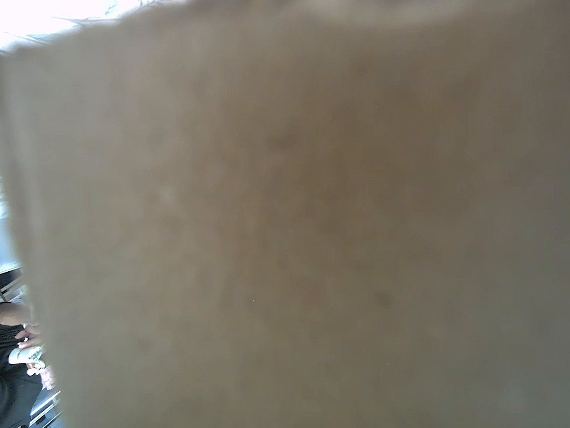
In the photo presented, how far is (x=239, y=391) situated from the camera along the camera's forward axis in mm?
68

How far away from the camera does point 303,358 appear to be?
71mm

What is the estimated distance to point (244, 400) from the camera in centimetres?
6.6

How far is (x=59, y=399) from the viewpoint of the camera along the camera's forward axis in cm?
7.7
